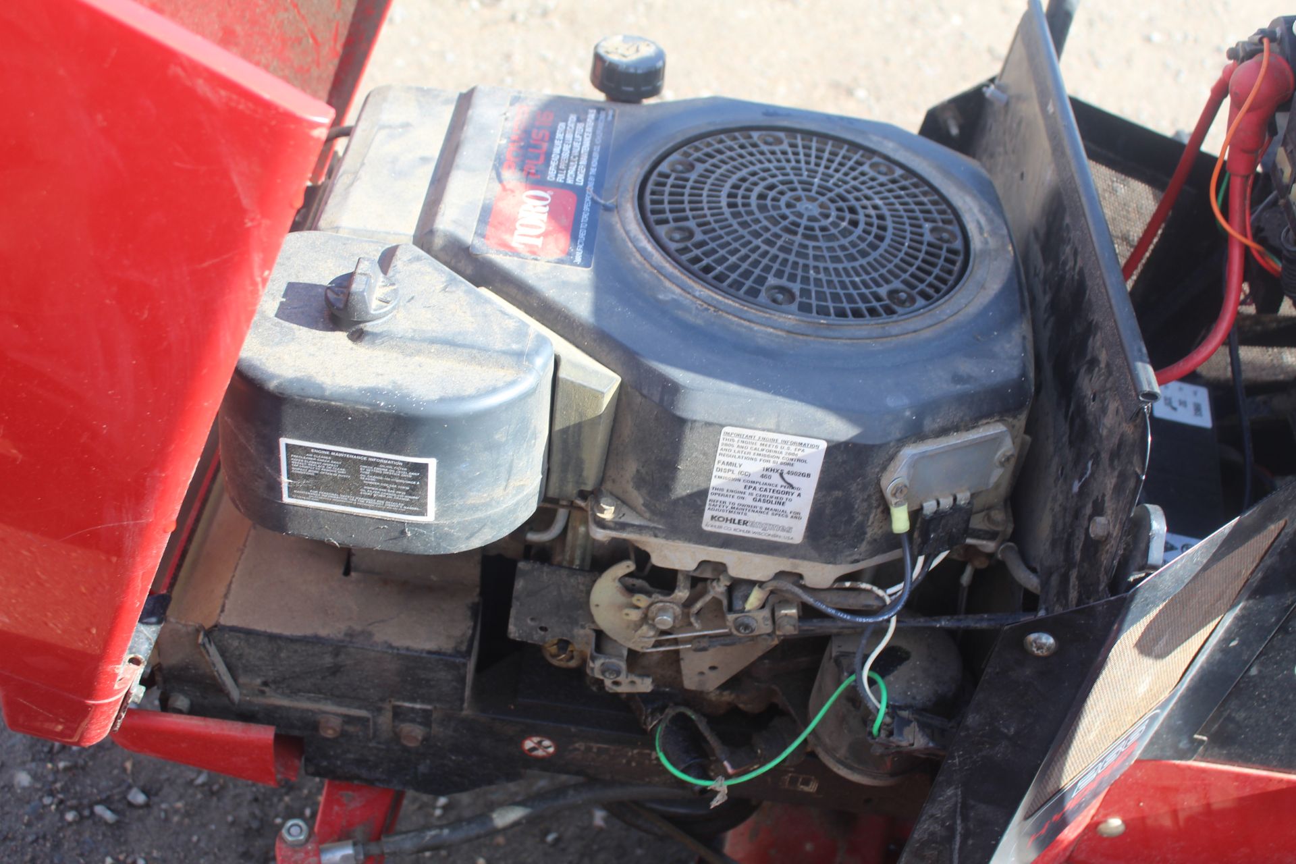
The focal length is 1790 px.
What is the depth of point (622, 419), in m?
1.018
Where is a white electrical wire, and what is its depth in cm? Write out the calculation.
Pixel: (892, 624)
Opposite edges: (865, 694), (922, 556)
Apparent span = sqrt((922 - 865)^2 + (694 - 556)^2) = 149 px
Real span ≈ 8.7 cm
Distance = focal length * real span / apparent span = 1790 * 8.7 / 149 = 104.5 cm
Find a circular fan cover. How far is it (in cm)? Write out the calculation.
Pixel: (805, 224)
Opposite edges: (642, 188), (966, 263)
Apparent span = sqrt((966 - 642)^2 + (263 - 188)^2) = 333 px
Real span ≈ 20.4 cm
Distance = focal length * real span / apparent span = 1790 * 20.4 / 333 = 109.7 cm
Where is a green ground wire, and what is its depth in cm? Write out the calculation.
Pixel: (791, 745)
Opposite edges: (674, 773), (884, 696)
Apparent span = sqrt((884 - 674)^2 + (773 - 696)^2) = 224 px
Real span ≈ 13.7 cm
Distance = focal length * real span / apparent span = 1790 * 13.7 / 224 = 109.5 cm
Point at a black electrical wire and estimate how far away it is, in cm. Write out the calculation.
Pixel: (914, 622)
Opposite edges: (784, 638), (1036, 617)
Apparent span = sqrt((1036 - 784)^2 + (638 - 617)^2) = 253 px
Real span ≈ 14.8 cm
Distance = focal length * real span / apparent span = 1790 * 14.8 / 253 = 104.7 cm
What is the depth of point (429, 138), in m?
1.161
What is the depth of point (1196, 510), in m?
1.163
